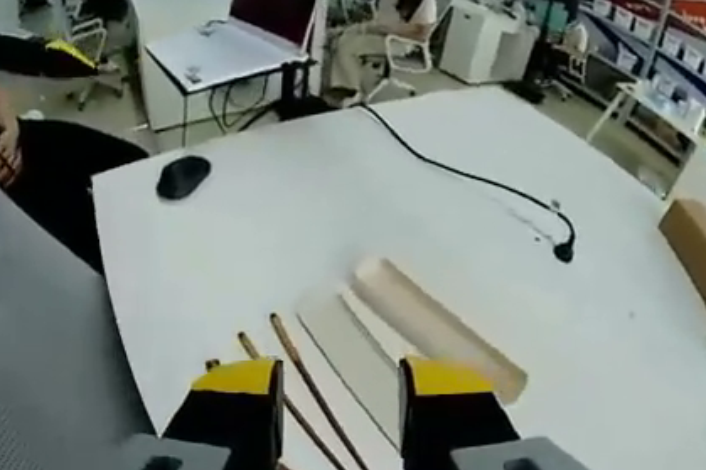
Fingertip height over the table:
216mm
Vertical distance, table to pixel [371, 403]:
0mm
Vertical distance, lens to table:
338mm
